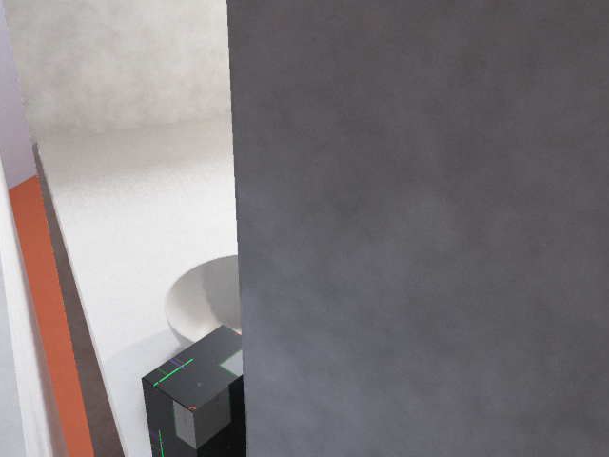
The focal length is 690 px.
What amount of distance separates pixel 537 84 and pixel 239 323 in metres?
0.62

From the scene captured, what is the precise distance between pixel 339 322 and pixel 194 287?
1.494ft

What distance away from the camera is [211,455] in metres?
0.55

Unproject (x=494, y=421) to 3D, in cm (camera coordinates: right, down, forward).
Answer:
(11.3, 11.5, 40.5)

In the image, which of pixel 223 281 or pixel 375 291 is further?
pixel 223 281

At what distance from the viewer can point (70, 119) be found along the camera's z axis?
1.39 metres

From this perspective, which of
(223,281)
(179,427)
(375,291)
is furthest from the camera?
(223,281)

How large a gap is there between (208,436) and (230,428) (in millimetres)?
26

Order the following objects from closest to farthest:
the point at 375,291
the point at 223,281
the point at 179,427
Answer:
the point at 375,291 < the point at 179,427 < the point at 223,281

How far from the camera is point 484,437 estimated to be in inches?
16.32

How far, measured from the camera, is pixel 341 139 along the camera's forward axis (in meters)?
0.38

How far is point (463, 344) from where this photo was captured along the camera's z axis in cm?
39.3

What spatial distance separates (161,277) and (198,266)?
12.4 cm

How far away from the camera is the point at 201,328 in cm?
84.7

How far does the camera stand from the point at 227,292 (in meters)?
0.89

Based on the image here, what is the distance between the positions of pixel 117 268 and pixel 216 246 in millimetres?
148

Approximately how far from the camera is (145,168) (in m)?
1.28

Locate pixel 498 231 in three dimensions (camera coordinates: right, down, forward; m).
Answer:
(0.100, 0.002, 0.351)

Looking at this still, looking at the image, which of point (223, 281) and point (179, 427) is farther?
point (223, 281)

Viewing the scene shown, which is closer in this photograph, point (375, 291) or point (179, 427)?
point (375, 291)

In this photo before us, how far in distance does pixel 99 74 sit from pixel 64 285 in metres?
0.49

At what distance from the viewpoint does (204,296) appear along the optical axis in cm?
87.2

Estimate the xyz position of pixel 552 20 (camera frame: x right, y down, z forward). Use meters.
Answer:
(0.107, -0.090, 0.294)
